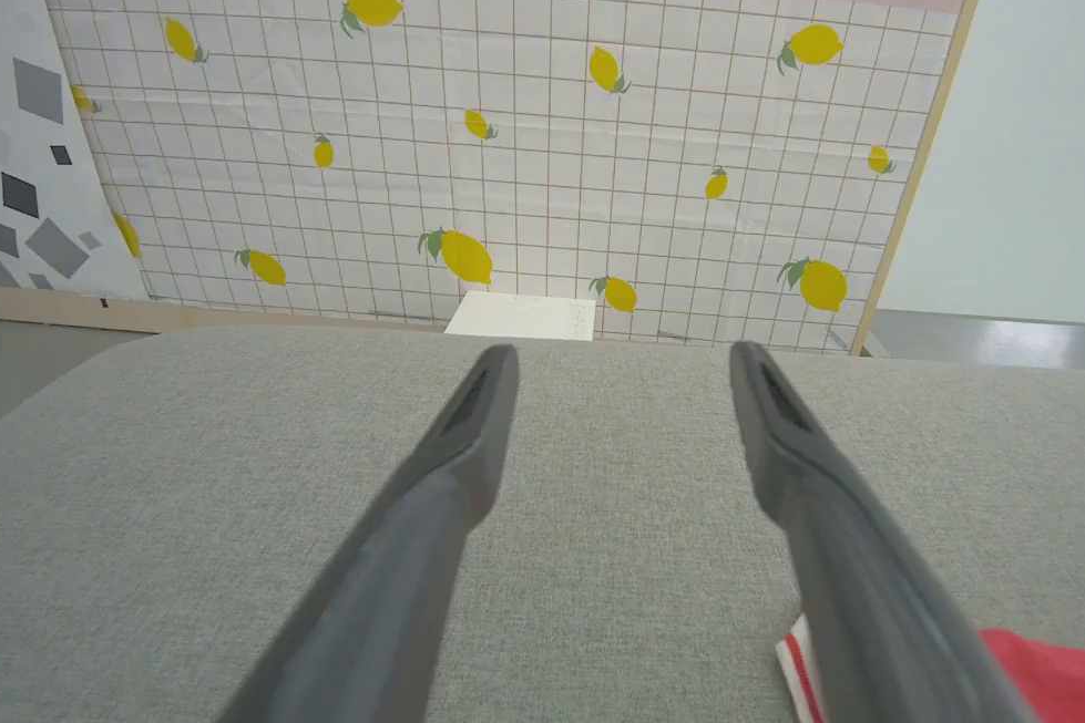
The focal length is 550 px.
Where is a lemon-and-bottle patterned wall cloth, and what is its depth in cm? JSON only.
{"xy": [607, 124], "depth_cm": 79.7}
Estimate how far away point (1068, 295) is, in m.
1.104
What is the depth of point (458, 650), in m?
0.201
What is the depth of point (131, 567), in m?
0.224
